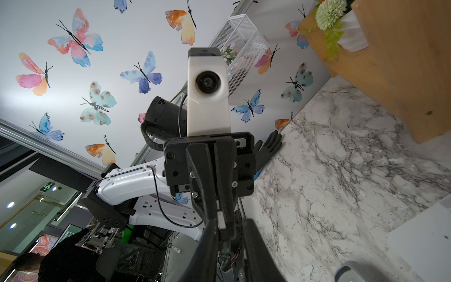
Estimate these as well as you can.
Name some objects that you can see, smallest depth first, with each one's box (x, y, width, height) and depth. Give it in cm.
green artificial flower: [324, 21, 19, 40], 38.3 cm
white flower pot: [338, 10, 31, 42], 39.5 cm

